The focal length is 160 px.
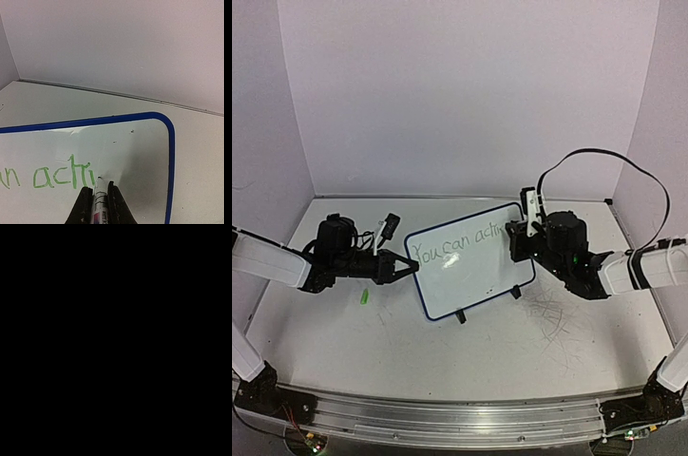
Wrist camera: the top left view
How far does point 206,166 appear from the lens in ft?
0.979

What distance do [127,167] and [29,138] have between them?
3.65 inches

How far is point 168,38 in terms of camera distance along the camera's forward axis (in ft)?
1.261

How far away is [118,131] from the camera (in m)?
0.133

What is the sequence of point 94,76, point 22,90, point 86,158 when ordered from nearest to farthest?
1. point 86,158
2. point 94,76
3. point 22,90

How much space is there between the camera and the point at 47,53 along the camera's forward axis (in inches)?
22.19

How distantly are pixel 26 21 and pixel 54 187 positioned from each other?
2.063 ft

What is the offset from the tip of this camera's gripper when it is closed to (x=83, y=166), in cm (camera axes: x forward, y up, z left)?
(4.1, 0.3, 1.9)

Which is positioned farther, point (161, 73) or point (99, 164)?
point (161, 73)

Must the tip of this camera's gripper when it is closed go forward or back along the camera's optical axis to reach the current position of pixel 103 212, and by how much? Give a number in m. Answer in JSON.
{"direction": "back", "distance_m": 0.028}

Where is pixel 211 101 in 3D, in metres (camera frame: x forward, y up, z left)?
(0.439, 0.032, -0.311)

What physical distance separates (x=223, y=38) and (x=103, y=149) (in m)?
0.416

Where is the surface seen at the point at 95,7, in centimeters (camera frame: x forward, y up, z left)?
(39.8, 30.3, 4.3)

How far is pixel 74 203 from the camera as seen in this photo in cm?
13.8

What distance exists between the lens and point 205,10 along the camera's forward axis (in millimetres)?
298

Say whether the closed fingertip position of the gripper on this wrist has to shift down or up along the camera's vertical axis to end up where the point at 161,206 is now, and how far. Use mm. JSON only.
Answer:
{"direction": "down", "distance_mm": 44}

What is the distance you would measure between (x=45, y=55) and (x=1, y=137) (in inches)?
20.87

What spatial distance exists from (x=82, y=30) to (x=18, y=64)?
41.9cm

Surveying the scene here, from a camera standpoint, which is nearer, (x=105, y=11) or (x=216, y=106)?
(x=105, y=11)

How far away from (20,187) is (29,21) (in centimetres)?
60.2

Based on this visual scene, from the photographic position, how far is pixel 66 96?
539 millimetres

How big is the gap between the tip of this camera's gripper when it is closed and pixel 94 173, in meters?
0.043

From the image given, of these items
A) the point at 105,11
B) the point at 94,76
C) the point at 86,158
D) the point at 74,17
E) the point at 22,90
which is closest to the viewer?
the point at 86,158

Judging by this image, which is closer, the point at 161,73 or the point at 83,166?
the point at 83,166

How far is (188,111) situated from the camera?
440 millimetres

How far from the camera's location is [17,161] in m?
0.134

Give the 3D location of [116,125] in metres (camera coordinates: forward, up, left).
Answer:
(0.132, -0.011, -0.004)
